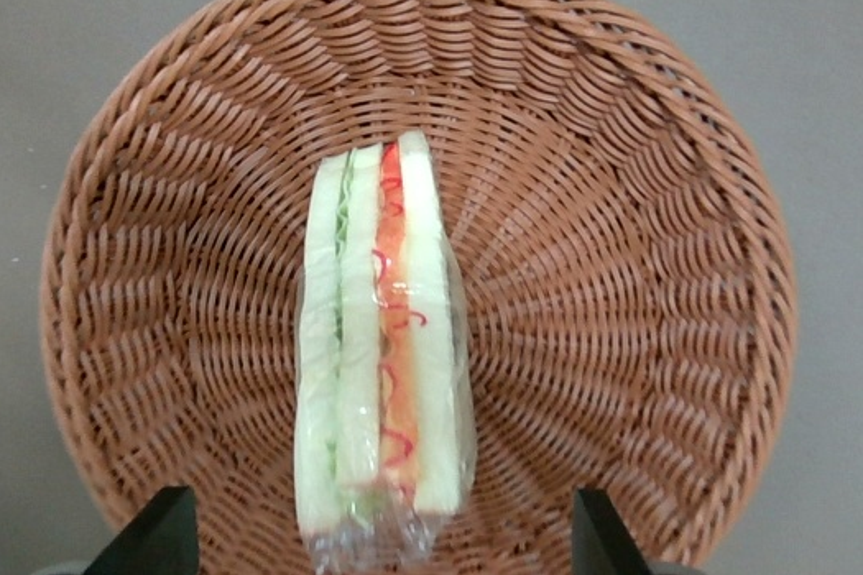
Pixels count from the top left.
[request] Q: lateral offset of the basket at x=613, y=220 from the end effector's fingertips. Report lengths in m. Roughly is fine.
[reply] right 0.09 meters
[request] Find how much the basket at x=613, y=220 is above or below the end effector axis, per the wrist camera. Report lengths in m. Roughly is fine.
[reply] up 0.06 meters
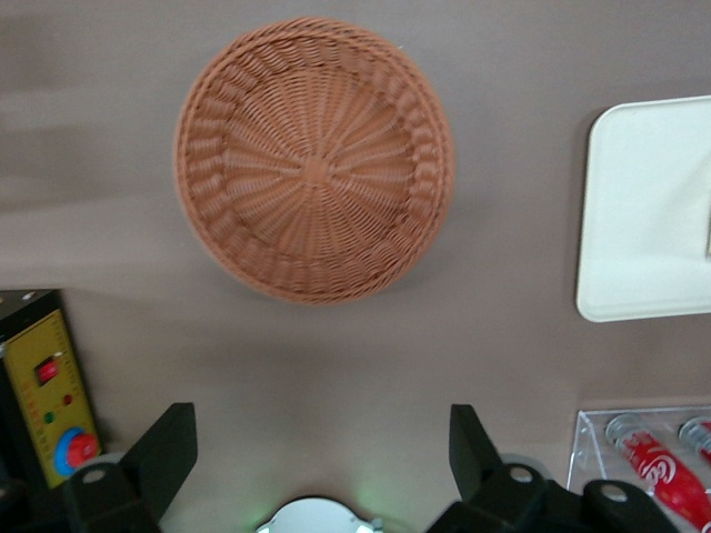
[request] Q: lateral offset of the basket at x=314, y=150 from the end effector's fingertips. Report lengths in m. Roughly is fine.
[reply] left 0.03 meters
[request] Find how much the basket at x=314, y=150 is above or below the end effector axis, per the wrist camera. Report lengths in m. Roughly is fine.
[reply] up 0.13 meters
